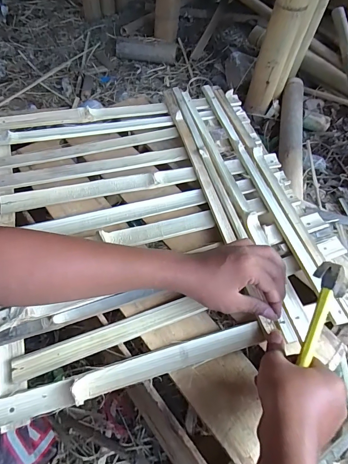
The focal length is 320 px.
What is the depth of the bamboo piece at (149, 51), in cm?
139.4
